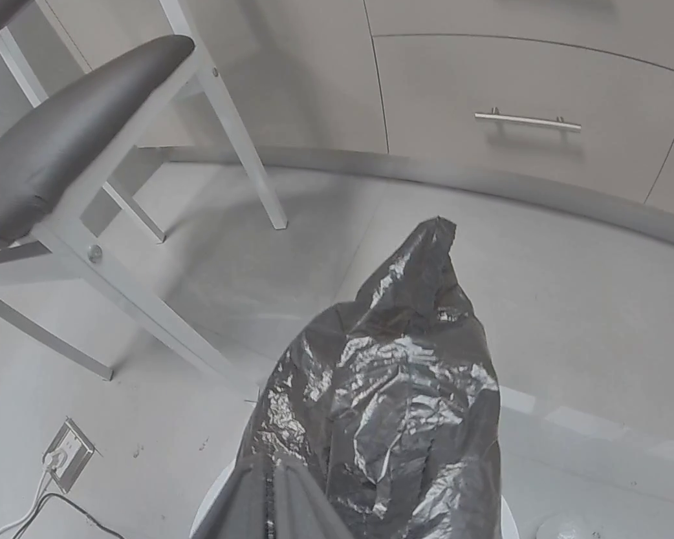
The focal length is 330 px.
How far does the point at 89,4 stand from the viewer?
49.1 cm

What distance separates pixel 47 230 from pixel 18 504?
28.56 inches

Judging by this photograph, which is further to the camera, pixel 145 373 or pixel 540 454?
pixel 145 373

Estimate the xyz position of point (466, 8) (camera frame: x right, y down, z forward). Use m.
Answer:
(0.182, -0.330, 0.367)

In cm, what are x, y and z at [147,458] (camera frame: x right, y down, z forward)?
(-31.0, 32.6, 45.8)

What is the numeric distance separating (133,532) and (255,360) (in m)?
0.364

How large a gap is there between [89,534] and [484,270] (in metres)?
0.834

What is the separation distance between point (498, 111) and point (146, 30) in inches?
26.63

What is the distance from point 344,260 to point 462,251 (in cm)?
21.8

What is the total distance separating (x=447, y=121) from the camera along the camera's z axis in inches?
20.47

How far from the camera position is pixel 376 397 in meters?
0.103

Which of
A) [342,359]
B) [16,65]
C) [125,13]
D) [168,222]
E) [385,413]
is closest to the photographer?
[385,413]

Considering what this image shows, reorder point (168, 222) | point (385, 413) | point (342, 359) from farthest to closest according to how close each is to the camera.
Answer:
point (168, 222) → point (342, 359) → point (385, 413)

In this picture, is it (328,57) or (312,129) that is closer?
(328,57)

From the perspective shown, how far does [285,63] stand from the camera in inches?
20.95

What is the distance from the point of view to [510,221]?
0.626 metres

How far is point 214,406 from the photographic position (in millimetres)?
505

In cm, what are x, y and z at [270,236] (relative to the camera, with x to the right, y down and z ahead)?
(-14.2, -7.2, 71.6)

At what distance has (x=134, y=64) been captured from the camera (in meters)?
0.286

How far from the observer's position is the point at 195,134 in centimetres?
77.4

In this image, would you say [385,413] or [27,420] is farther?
[27,420]

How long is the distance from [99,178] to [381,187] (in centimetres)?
60.4

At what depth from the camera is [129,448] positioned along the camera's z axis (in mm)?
470
